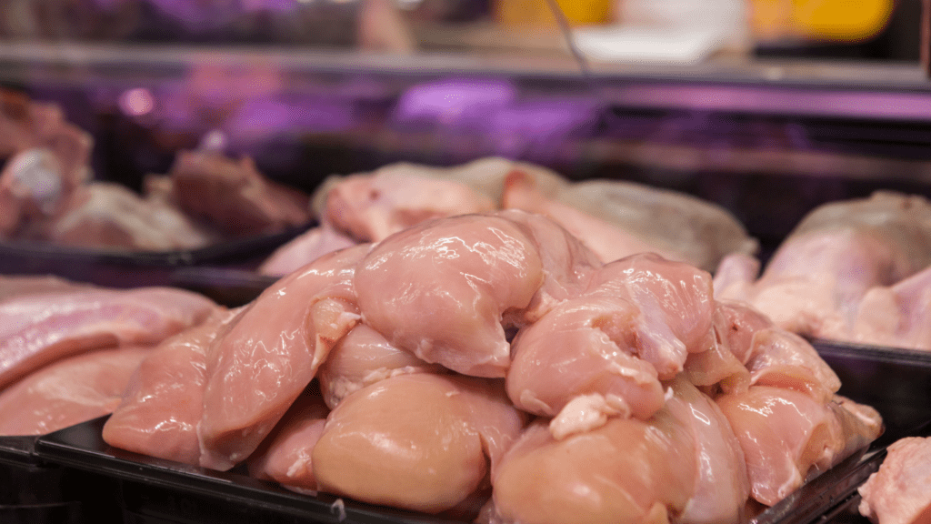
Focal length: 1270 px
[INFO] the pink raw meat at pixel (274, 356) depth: 65.6 cm
